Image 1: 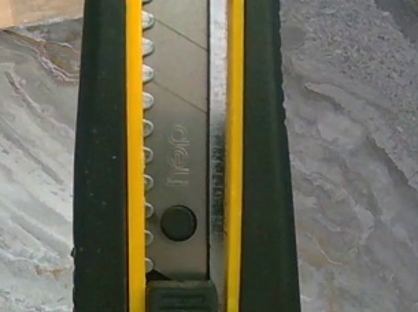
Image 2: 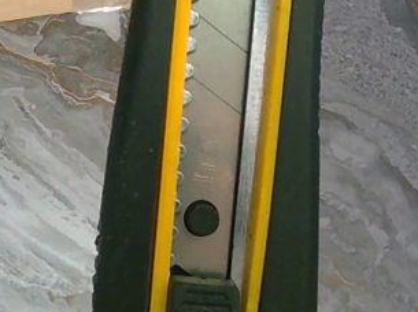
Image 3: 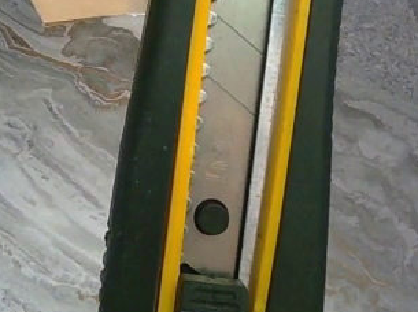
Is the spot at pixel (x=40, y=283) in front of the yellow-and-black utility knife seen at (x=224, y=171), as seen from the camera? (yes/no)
no
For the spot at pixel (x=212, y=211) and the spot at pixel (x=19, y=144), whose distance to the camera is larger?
the spot at pixel (x=19, y=144)
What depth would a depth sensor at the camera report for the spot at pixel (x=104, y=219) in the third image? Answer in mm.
235 mm
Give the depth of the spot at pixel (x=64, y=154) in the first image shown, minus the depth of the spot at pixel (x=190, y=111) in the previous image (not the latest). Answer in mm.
153 mm
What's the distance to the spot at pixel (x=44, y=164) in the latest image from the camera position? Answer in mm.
233 mm
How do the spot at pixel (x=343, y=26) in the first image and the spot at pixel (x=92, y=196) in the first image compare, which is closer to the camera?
the spot at pixel (x=92, y=196) in the first image
